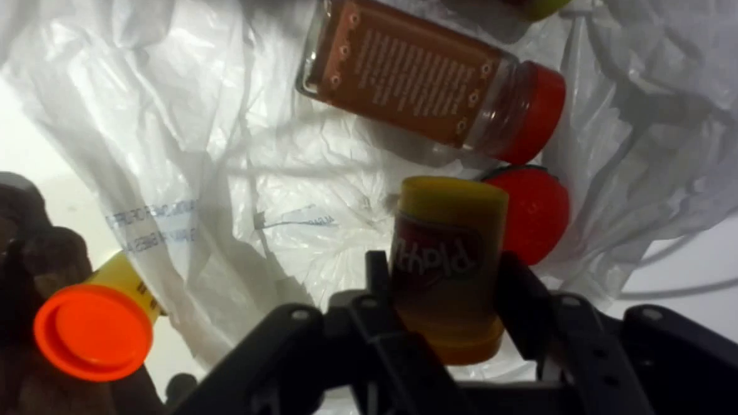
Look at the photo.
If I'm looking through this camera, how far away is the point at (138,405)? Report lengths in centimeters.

29.0 centimeters.

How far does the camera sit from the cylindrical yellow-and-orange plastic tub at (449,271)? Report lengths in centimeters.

15.0 centimeters.

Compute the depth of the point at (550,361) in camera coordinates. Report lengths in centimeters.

11.6 centimeters.

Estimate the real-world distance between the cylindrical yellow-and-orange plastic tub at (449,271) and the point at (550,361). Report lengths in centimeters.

4.4 centimeters.

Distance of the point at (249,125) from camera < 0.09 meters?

No.

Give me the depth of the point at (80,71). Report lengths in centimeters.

19.0 centimeters.

